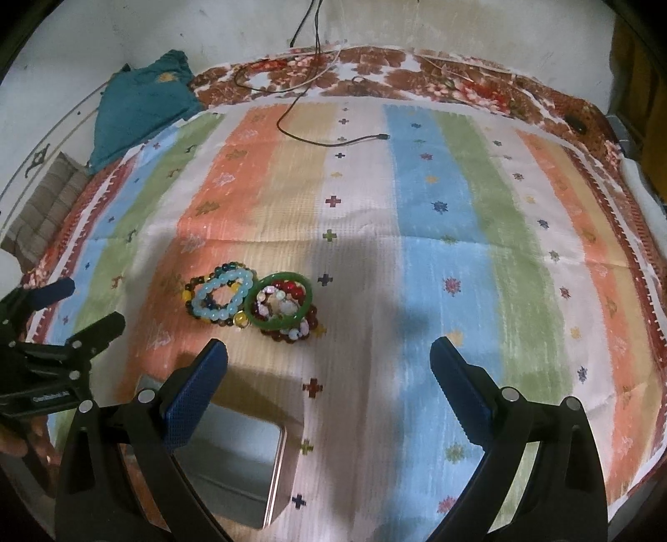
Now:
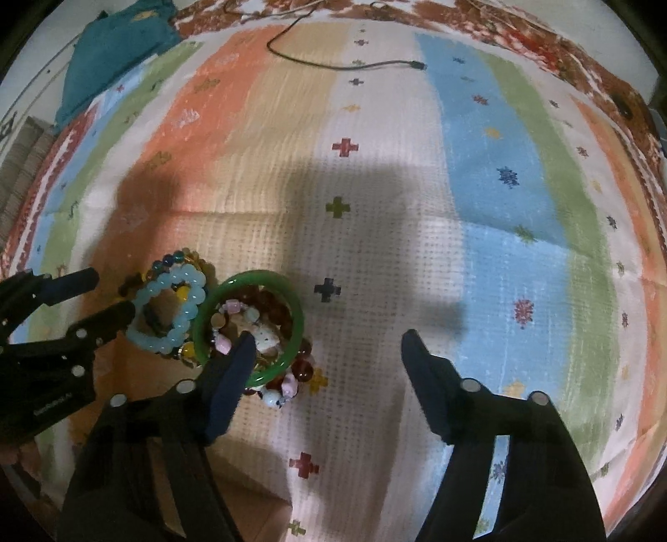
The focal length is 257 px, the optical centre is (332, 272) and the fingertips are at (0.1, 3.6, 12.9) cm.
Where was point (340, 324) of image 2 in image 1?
[332, 297]
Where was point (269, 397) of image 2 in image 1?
[292, 332]
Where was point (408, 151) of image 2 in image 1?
[371, 199]
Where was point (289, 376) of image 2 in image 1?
[304, 320]
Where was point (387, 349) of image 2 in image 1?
[361, 308]
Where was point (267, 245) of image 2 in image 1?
[289, 257]
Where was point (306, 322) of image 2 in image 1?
[313, 297]
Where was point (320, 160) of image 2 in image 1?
[318, 209]
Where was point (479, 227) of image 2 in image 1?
[413, 238]
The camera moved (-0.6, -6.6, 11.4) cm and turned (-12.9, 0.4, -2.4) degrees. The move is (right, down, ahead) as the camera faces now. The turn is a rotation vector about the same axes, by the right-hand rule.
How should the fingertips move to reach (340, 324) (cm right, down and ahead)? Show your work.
Same point in image 1: (332, 297)
Lens distortion: small
With the camera's turn undone = (332, 297) rotated by (12.9, -0.4, 2.4) degrees = (330, 239)
Disparity in y = 239 − 324 = -85 px
Pixels from centre = 239 − 272 = -33 px
Depth = (focal length × move down − pixels from centre × move ahead) ÷ disparity = (257 × (-6.6) − (-33) × 11.4) ÷ (-85) = (-1696.2 − (-376.2)) ÷ (-85) = -1320 ÷ (-85) = 15.5 cm
Right of the camera = (x − centre x) × depth ÷ focal length = (340 − 332) × 15.5 ÷ 257 = 0.5 cm
Down from the camera = (y − centre y) × depth ÷ focal length = (324 − 272) × 15.5 ÷ 257 = 3.1 cm
From the fingertips = (right, down, depth) − fingertips = (0.5, 3.1, 15.5) − (0.1, 3.6, 12.9) = (0.4, -0.5, 2.6) cm
Between the fingers? no
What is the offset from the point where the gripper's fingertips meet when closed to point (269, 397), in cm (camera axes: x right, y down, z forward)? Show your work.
Same point in image 1: (292, 332)
Lens distortion: too large to triangulate
Estimated depth ≈ 12.2 cm
Right of the camera ≈ -3.4 cm
Down from the camera ≈ 6.6 cm
From the fingertips = (right, down, depth) − fingertips = (-3.4, 6.6, 12.2) − (0.1, 3.6, 12.9) = (-3.5, 3.0, -0.7) cm
Between the fingers? no
